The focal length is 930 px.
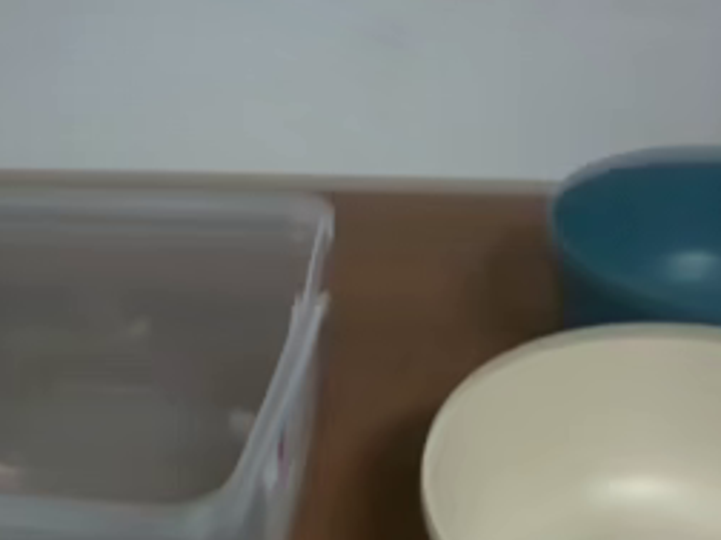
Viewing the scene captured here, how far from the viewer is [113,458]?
382mm

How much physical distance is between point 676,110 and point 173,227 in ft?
1.200

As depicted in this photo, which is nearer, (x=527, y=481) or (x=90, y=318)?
(x=527, y=481)

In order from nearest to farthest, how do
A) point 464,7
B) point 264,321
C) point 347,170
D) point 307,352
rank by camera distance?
point 307,352, point 264,321, point 464,7, point 347,170

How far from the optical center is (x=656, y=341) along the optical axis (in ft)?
1.144

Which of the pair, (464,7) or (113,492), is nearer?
(113,492)

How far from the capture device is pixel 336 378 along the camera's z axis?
443 mm

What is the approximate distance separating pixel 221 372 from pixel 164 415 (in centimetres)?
3.4

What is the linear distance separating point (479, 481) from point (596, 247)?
19.7cm

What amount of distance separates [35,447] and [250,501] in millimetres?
197

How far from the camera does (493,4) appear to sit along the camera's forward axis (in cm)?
58.6

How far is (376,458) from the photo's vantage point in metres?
0.391

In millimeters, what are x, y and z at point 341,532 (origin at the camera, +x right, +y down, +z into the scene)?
(-8, 100, 350)

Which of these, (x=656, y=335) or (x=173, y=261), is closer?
(x=656, y=335)

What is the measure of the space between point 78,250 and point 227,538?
196mm

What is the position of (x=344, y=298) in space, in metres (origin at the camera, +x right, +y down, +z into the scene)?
(-0.010, 0.016, 0.507)

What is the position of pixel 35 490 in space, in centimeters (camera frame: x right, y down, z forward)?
(-13.3, 9.0, 36.3)

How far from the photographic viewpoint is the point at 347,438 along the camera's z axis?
403 mm

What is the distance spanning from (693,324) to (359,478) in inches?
5.47

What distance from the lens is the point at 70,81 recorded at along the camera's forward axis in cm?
63.5

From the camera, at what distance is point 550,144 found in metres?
0.625

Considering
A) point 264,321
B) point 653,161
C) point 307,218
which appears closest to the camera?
point 307,218

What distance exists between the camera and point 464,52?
602 mm
